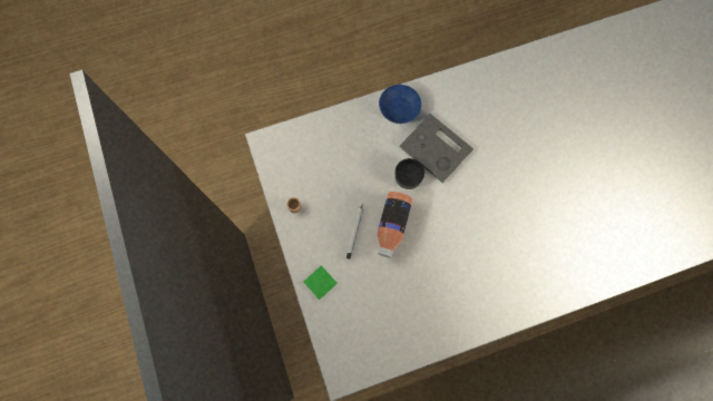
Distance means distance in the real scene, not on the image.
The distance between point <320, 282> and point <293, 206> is 7.1 inches.
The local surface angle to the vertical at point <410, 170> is 89 degrees.
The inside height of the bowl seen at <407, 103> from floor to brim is 1.0 inches.
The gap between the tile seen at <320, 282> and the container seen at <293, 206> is 5.1 inches.
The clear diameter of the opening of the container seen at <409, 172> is 2.5 inches.
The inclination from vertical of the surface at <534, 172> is 90 degrees.
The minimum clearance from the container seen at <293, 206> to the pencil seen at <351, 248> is 4.9 inches.
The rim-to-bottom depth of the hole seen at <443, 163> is 0.2 inches.
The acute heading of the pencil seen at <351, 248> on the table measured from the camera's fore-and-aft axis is 14 degrees.
